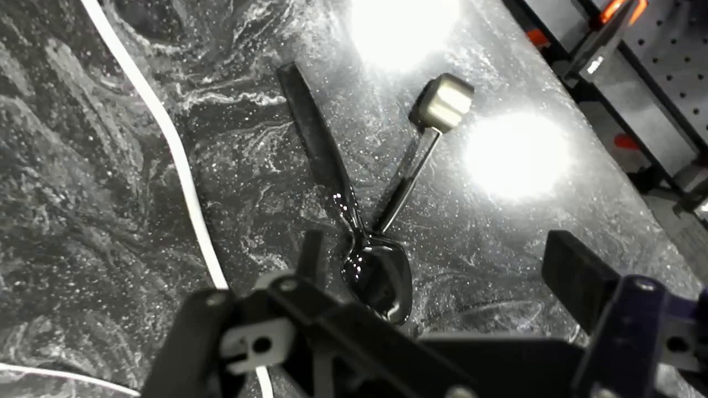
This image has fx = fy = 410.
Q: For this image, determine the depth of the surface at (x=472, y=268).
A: I'd estimate 0.374 m.
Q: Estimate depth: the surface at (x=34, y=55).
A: It's about 0.303 m away.
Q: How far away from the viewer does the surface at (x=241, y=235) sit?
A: 0.346 m or so.
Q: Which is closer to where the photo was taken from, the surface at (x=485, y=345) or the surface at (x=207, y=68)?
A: I'd say the surface at (x=485, y=345).
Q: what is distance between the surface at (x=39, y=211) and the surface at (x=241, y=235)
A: ~0.160 m
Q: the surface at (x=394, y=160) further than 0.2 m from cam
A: Yes
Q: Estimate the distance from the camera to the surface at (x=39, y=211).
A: 0.327 m.
